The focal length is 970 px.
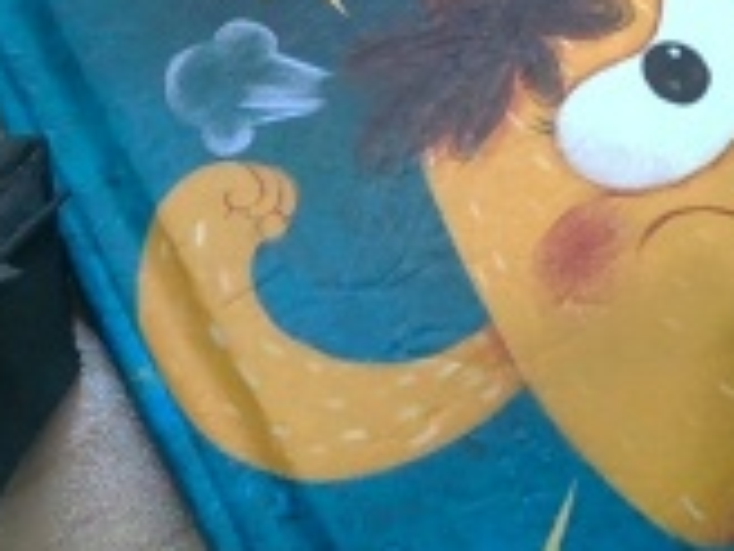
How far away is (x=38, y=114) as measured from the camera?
97 millimetres

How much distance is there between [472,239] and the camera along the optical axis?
0.10m

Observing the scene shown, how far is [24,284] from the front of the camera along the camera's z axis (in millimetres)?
83

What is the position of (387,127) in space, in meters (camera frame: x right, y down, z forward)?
(0.002, -0.016, 0.102)

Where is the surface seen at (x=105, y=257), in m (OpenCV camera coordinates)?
(-0.025, -0.002, 0.094)

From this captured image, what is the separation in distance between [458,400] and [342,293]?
1.5 centimetres

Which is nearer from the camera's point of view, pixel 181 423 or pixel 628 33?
pixel 181 423

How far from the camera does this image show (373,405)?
9.3 cm

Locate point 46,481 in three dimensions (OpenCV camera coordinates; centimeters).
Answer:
(-3.2, 2.0, 9.9)

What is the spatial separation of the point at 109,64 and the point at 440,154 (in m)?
0.04

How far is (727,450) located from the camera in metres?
0.10

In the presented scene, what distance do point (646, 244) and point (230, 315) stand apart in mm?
44

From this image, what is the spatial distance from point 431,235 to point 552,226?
13 millimetres

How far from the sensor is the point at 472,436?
3.67 inches

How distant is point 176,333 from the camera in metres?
0.09

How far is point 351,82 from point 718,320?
4.6 centimetres

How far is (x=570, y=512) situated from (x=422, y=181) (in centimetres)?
3.6

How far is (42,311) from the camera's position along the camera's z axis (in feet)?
0.28

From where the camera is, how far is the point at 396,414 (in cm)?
9.3

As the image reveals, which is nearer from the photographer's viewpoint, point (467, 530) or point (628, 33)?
point (467, 530)
